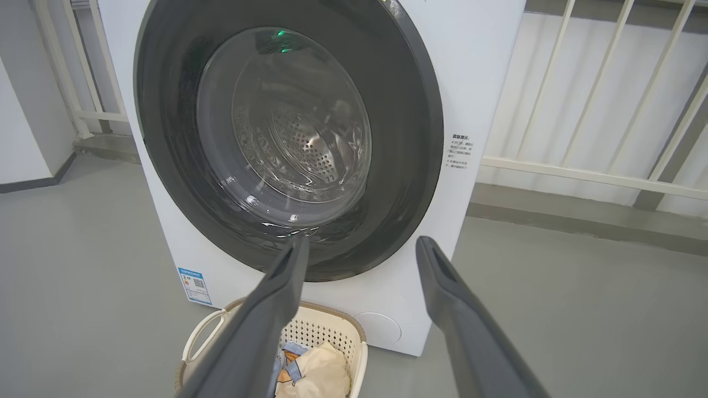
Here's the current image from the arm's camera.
1. Can you tell how far pixel (577, 135) is from the camera, in inches? Number only.
39.6
2. the depth at pixel (344, 303), in inches? Number only.
21.0
3. How far away does pixel (532, 131) sit from the point where this was shot, in inches? Number only.
42.7
